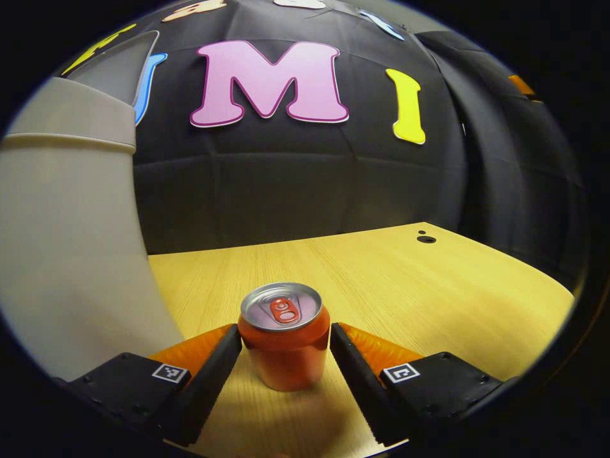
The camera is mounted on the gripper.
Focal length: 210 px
Input: How far apart, point to point, are the point at (359, 264) and the point at (279, 325) in cm? Just the number.
Output: 33
Input: How far apart, point to point, are the point at (409, 295) and the point at (403, 267) in cm? Just the number.
Output: 10
Input: How far apart, point to point, are the point at (438, 155) and the point at (138, 237) in cm? Just the number.
Output: 80
Input: Pick the farther one: the point at (359, 264) or the point at (138, 237).
Output: point at (359, 264)
Input: Estimate how far from the lens the point at (279, 325) is. (in cm) Just the number.
Output: 11
Input: Camera distance of the point at (313, 245) in cm? Just the number.
Output: 51
